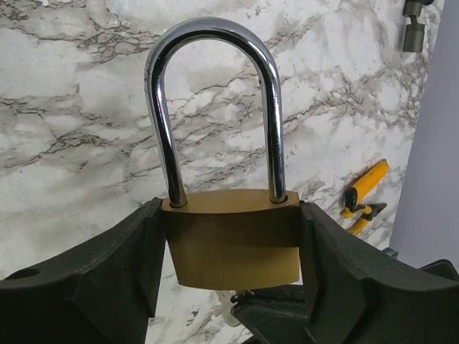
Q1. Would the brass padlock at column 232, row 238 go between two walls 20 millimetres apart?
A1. No.

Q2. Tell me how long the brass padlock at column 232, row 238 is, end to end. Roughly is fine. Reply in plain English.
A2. That's around 111 millimetres.

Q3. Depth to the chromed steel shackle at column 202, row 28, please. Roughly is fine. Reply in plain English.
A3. 112 millimetres from the camera.

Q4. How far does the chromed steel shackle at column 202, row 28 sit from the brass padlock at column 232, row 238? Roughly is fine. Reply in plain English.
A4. That's roughly 81 millimetres.

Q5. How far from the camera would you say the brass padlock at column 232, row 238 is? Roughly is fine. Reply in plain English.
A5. Looks like 140 millimetres.

